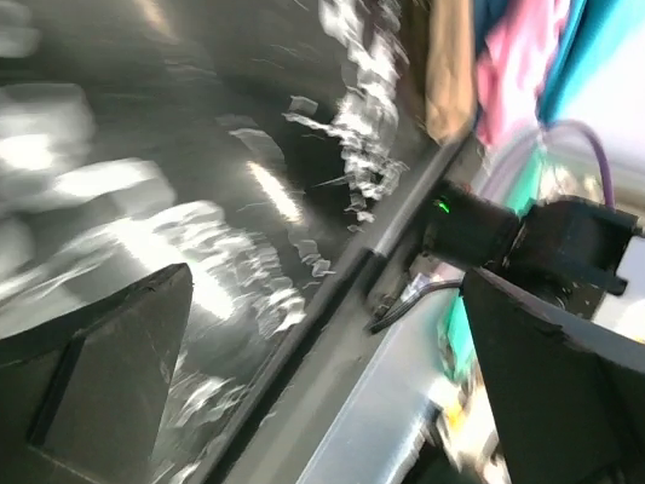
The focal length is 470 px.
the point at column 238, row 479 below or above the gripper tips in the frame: below
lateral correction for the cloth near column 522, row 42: right
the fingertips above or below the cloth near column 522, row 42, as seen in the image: below
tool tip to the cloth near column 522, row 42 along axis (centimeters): 16.9
